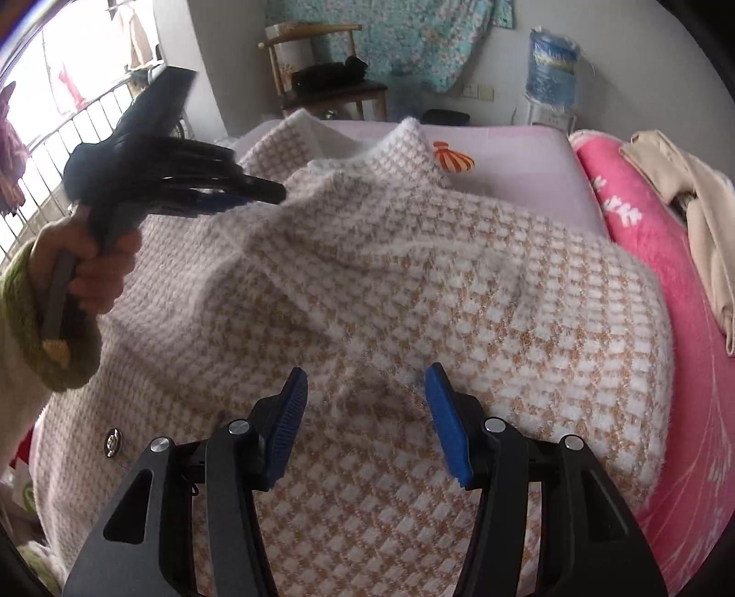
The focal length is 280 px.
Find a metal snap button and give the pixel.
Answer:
(113, 442)

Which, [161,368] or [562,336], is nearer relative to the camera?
[562,336]

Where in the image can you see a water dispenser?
[550, 68]

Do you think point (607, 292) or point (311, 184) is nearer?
point (607, 292)

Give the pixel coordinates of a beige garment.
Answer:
[706, 200]

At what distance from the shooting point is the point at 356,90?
83.9 centimetres

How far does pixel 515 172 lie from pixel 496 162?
0.033 m

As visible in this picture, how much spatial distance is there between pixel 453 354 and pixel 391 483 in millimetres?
73

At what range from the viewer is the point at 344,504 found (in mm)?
115

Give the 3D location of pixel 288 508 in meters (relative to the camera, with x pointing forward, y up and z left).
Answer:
(0.116, -0.107, 0.040)

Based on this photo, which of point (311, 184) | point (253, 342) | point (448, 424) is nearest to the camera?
point (448, 424)

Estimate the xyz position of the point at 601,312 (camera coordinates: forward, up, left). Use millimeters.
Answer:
(118, -5, -133)

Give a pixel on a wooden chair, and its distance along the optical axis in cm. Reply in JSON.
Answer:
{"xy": [344, 95], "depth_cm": 84.4}

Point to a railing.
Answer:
(54, 137)

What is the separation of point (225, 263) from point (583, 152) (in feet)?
1.609

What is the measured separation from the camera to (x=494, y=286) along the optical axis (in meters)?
0.143

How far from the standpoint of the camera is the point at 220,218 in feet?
0.793

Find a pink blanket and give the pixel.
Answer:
(667, 285)

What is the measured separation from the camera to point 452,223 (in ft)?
0.573

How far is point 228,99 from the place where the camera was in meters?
1.075

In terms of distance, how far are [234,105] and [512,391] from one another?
5.542 ft

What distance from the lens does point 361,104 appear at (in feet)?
3.783

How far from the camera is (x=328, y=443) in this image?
136 mm
